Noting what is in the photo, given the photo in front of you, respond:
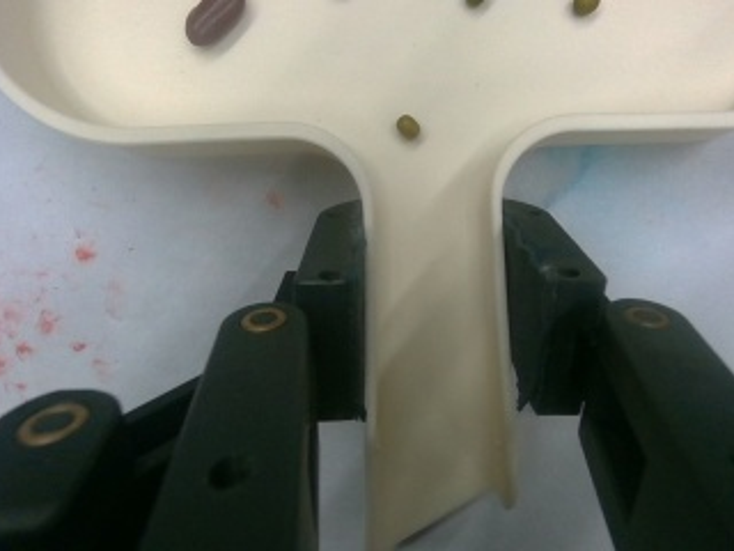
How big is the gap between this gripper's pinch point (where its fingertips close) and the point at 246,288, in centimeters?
4.1

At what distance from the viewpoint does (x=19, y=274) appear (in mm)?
121

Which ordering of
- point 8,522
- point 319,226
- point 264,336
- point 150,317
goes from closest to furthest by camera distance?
point 8,522
point 264,336
point 319,226
point 150,317

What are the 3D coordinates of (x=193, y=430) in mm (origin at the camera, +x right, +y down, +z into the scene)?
(-18, 16, 53)

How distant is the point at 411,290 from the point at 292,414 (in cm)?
5.0

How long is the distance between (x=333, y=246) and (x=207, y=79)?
5.2 cm

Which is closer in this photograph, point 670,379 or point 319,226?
point 670,379

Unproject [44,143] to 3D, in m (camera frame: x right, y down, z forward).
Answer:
(-0.075, -0.031, 0.121)

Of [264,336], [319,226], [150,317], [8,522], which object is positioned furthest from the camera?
[150,317]

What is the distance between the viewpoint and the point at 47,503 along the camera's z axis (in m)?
0.044

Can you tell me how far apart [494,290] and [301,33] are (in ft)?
0.217

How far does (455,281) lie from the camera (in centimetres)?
9.9

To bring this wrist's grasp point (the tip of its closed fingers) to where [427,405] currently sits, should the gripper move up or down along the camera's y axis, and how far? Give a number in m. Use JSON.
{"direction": "down", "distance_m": 0.030}

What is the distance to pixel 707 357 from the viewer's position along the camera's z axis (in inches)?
2.33

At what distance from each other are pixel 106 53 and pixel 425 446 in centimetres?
10.4

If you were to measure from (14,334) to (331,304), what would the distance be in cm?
9.0

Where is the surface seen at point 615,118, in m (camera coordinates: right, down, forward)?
(0.043, -0.027, 0.082)

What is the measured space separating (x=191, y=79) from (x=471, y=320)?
76 mm

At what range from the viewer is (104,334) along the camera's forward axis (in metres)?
0.118

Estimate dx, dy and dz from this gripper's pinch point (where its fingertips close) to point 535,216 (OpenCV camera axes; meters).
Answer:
(0.018, -0.006, -0.018)

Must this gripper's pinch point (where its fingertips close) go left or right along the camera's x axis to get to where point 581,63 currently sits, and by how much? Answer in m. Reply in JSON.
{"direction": "right", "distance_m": 0.031}

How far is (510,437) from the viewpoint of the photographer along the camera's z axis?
95 millimetres

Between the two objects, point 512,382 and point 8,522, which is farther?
point 512,382

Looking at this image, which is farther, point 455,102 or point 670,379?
point 455,102

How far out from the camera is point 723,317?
0.102 meters

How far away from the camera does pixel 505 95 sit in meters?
0.099

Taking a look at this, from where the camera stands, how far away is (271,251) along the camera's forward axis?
0.374ft
